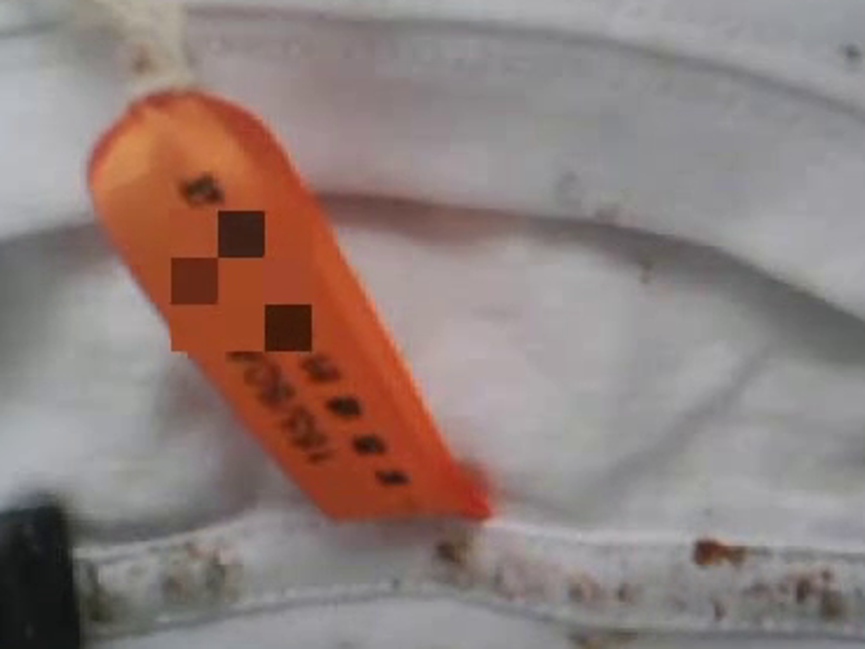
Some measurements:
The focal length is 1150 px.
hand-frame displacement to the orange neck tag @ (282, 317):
0.023 meters to the left / 0.033 meters up / 0.004 meters back
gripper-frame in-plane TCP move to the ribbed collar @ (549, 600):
0.001 meters to the right / 0.005 meters down
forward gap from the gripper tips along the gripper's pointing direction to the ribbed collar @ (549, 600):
0.006 meters
